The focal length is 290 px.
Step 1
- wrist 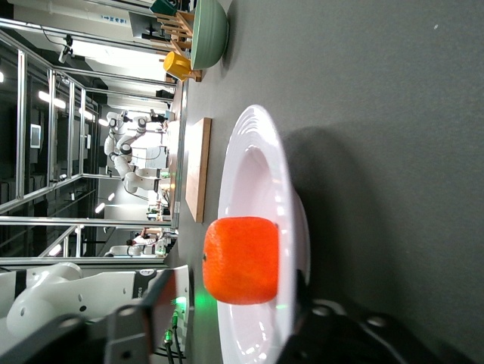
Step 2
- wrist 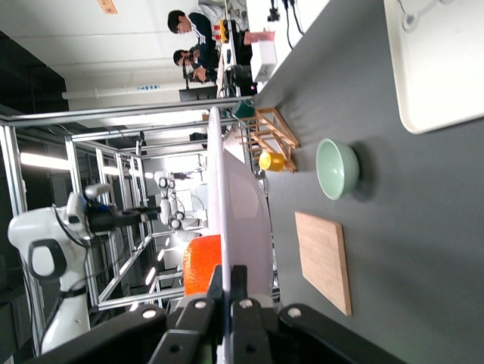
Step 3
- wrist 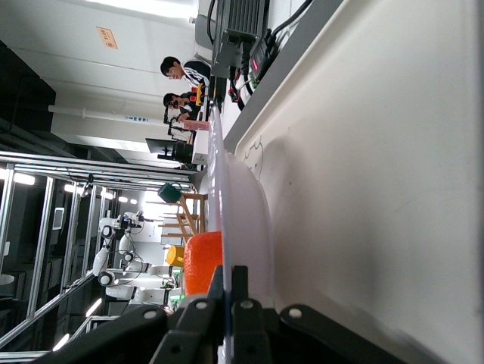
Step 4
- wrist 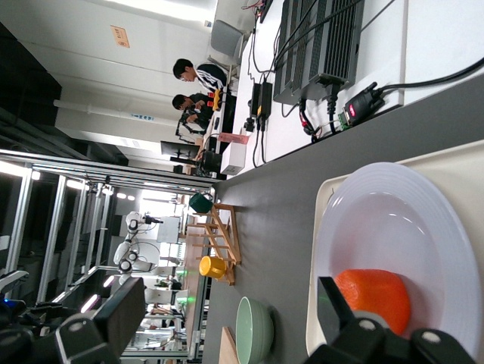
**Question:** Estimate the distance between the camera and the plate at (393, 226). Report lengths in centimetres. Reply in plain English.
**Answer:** In this image, the depth of the plate at (393, 226) is roughly 31.3 cm.

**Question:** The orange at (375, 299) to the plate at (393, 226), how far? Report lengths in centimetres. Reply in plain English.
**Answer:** Measured point to point, the orange at (375, 299) and the plate at (393, 226) are 8.7 cm apart.

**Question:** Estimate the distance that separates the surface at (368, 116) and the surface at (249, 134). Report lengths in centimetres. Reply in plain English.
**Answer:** distance from the surface at (368, 116) to the surface at (249, 134) is roughly 74.0 cm

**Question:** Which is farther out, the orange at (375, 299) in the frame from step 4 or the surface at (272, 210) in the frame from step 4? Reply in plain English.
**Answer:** Of the orange at (375, 299) in the frame from step 4 and the surface at (272, 210) in the frame from step 4, the more remote from the camera is the surface at (272, 210) in the frame from step 4.

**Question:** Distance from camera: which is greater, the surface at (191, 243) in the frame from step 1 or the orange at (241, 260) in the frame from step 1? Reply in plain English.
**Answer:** Measured from the camera, the farther of the surface at (191, 243) in the frame from step 1 and the orange at (241, 260) in the frame from step 1 is the surface at (191, 243) in the frame from step 1.

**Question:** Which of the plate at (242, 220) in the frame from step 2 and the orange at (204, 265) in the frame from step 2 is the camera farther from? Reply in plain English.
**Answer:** Between the orange at (204, 265) in the frame from step 2 and the plate at (242, 220) in the frame from step 2, the one that lies farther from the camera is the orange.

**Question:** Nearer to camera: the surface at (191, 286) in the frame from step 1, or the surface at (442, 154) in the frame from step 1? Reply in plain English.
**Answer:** Of the two, the surface at (191, 286) in the frame from step 1 and the surface at (442, 154) in the frame from step 1, the one nearest the camera is the surface at (442, 154) in the frame from step 1.

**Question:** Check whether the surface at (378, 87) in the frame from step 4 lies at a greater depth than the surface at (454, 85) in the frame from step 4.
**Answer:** Yes

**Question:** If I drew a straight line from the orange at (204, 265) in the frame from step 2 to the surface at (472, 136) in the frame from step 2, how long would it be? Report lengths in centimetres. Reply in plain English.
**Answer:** The distance from the orange at (204, 265) in the frame from step 2 to the surface at (472, 136) in the frame from step 2 is 37.1 cm.

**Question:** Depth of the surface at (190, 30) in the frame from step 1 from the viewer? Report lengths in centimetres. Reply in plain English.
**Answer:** The surface at (190, 30) in the frame from step 1 lies at roughly 94.1 cm from the camera.

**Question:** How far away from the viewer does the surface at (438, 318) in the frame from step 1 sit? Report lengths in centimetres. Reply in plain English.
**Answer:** The surface at (438, 318) in the frame from step 1 is at a depth of 10.5 cm.

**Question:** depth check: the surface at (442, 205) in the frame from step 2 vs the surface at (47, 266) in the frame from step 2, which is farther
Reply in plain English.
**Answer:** Of the surface at (442, 205) in the frame from step 2 and the surface at (47, 266) in the frame from step 2, the one with the larger depth is the surface at (47, 266) in the frame from step 2.

